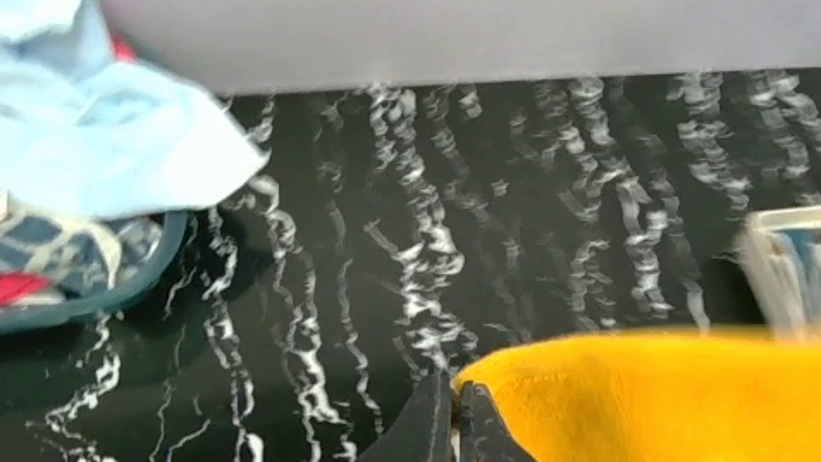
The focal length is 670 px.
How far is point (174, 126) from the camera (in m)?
0.492
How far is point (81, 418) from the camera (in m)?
0.487
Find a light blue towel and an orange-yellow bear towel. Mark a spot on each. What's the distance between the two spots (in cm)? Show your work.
Light blue towel: at (30, 109), depth ~ 49.9 cm
Orange-yellow bear towel: at (661, 426), depth ~ 21.6 cm
Difference across the image ~ 43.5 cm
Depth difference = 49.9 - 21.6 = 28.3 cm
Straight-line distance = sqrt(difference across the image**2 + depth difference**2) = sqrt(43.5**2 + 28.3**2) = 51.9 cm
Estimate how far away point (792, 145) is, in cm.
74.4
